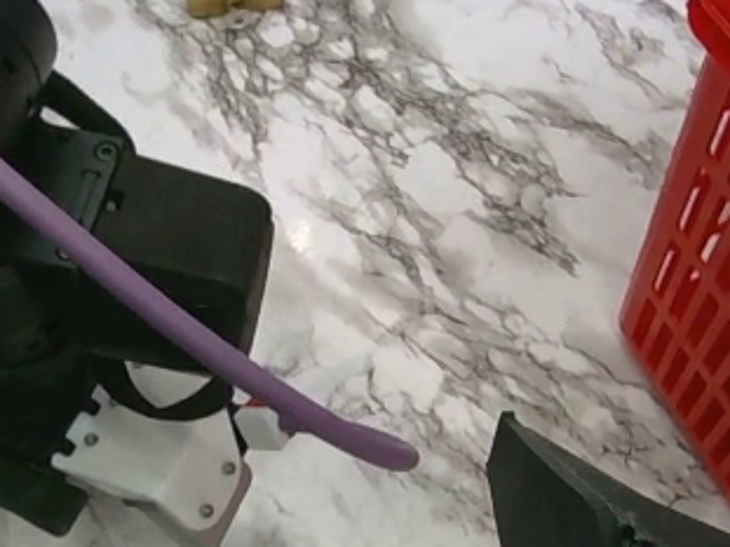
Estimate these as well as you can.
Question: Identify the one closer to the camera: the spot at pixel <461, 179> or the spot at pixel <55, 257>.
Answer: spot at pixel <55, 257>

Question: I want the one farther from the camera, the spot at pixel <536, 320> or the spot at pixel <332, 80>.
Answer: spot at pixel <332, 80>

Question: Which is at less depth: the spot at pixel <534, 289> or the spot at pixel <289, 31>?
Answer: spot at pixel <534, 289>

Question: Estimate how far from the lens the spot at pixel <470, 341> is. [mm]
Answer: 520

